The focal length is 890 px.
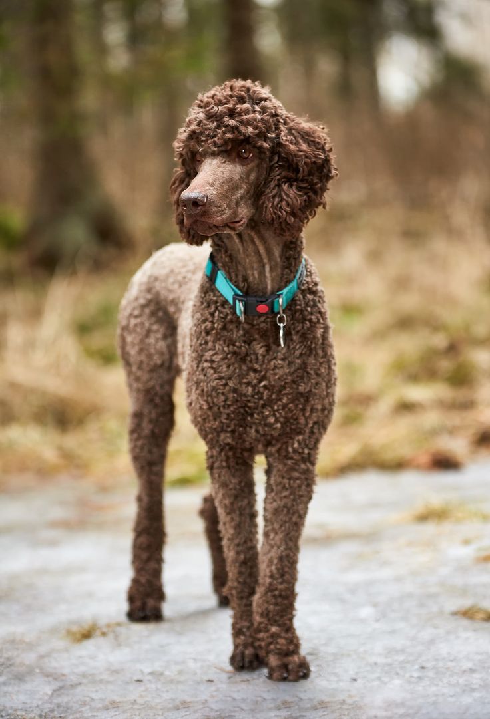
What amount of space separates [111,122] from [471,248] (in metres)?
12.4

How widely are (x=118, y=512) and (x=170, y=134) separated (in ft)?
39.9

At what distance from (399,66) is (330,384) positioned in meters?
17.0

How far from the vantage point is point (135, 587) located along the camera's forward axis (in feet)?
12.2

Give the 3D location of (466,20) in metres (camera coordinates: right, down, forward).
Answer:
(4.14, -6.33, 16.70)

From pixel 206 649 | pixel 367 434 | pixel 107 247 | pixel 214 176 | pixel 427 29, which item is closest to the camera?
pixel 214 176

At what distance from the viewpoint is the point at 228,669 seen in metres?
3.00

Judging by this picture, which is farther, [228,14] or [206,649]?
[228,14]

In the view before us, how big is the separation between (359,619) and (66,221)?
9.28 m

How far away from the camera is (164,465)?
381 cm

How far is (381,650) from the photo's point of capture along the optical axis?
303 centimetres

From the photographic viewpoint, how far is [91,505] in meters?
5.75

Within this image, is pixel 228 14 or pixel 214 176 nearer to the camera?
pixel 214 176

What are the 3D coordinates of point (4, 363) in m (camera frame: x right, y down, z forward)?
(-1.98, 0.03, 7.38)

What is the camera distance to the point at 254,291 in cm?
290

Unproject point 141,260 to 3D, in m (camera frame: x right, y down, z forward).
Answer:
(-1.35, -1.29, 11.62)

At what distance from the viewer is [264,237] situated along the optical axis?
2840 millimetres

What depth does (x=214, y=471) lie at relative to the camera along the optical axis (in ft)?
9.88

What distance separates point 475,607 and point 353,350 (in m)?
5.20

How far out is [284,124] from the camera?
274 centimetres

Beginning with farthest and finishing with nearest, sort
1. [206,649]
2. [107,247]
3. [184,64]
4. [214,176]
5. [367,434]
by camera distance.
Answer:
[107,247]
[184,64]
[367,434]
[206,649]
[214,176]

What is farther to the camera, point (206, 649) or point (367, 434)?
point (367, 434)

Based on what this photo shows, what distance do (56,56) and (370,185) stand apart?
529 centimetres
